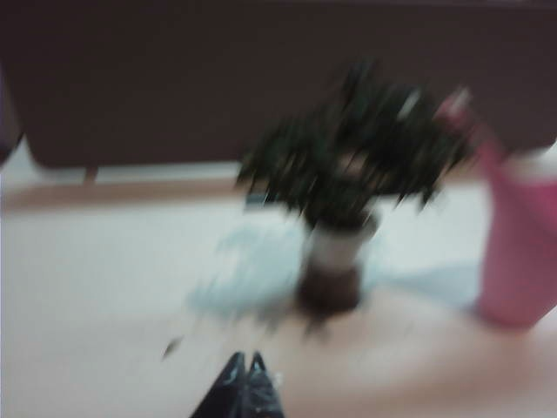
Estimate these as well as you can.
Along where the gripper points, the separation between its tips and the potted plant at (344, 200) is 31.3 centimeters.
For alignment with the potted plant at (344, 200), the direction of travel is right.
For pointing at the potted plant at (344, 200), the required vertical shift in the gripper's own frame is down.
